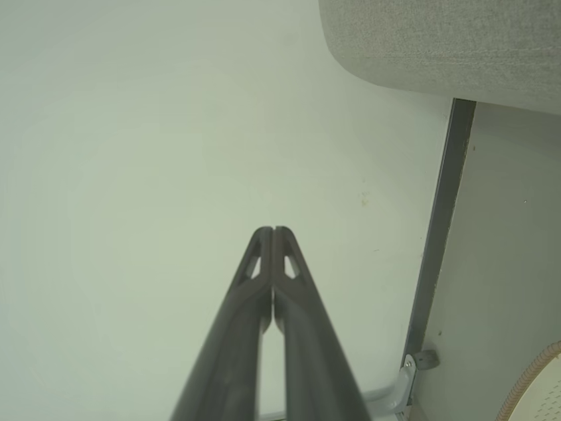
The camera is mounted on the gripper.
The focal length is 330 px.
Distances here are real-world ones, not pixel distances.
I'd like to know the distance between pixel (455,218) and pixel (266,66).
53.1 cm.
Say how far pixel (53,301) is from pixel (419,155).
81.5 cm.
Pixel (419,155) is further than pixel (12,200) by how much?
10.6 cm.
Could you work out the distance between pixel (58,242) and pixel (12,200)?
10.5 cm.
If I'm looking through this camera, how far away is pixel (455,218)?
73.5 cm.
